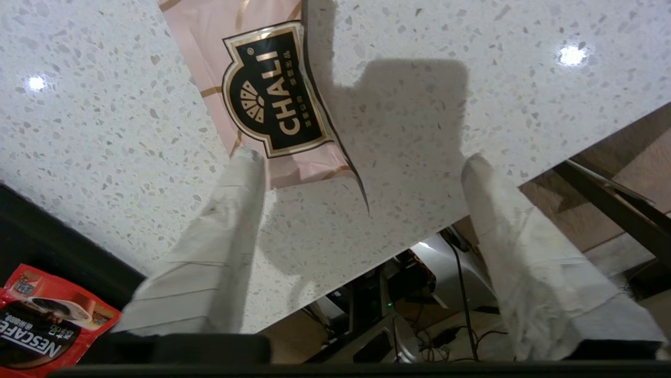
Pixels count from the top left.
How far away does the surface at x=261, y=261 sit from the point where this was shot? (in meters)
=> I'd estimate 0.193 m.
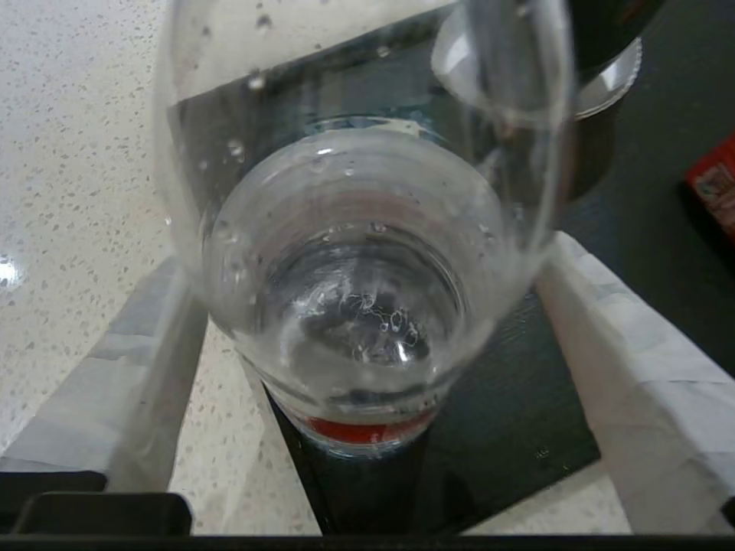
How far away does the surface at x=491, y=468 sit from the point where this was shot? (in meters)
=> I'd estimate 0.204 m.
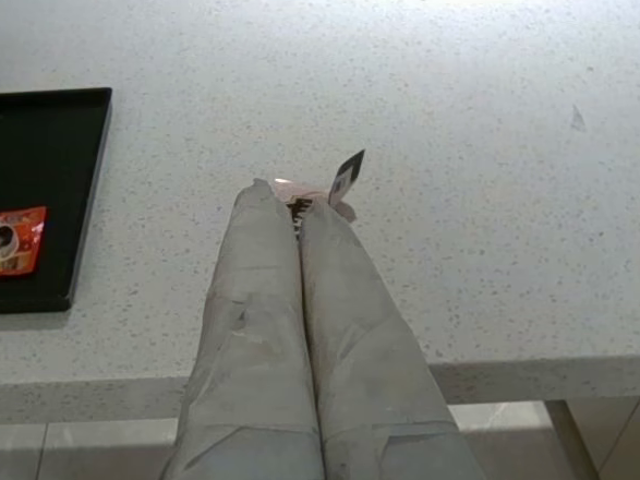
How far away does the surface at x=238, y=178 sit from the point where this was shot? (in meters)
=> I'd estimate 0.501 m.
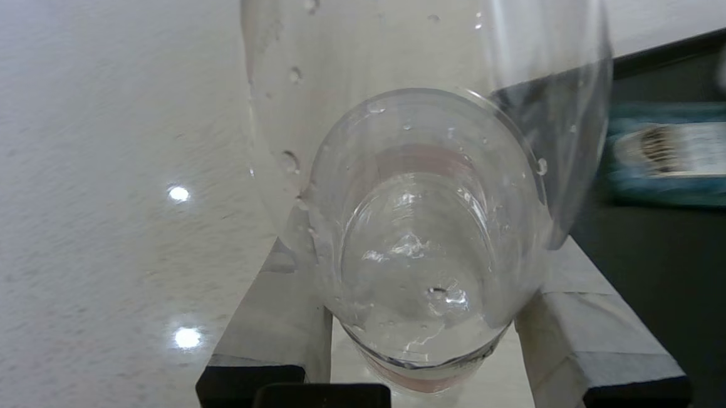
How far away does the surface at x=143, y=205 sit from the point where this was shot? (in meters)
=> I'd estimate 0.297 m.
